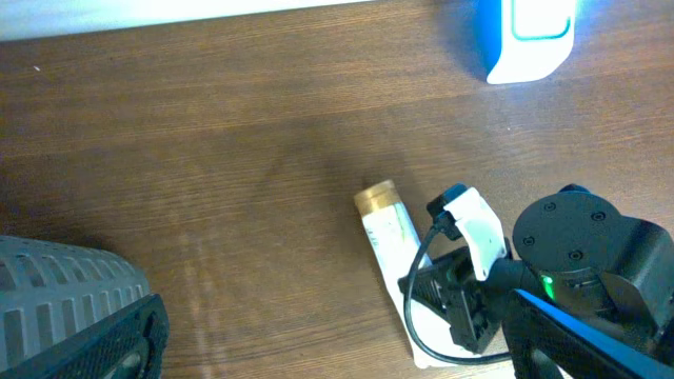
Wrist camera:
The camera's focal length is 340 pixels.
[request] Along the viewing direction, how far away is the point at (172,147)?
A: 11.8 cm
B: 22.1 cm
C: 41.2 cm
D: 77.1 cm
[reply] C
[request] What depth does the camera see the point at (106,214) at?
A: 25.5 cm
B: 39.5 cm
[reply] B
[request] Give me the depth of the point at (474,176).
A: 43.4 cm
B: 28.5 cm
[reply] A
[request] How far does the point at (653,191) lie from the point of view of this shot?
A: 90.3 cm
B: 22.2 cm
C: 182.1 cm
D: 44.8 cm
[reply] D
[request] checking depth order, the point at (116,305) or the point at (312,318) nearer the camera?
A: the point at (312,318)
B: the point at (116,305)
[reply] B
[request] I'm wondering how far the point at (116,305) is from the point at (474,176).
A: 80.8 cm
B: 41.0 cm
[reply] B
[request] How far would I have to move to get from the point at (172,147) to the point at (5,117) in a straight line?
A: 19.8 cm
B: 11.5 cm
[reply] A
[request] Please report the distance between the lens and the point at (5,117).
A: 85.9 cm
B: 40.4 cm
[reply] B
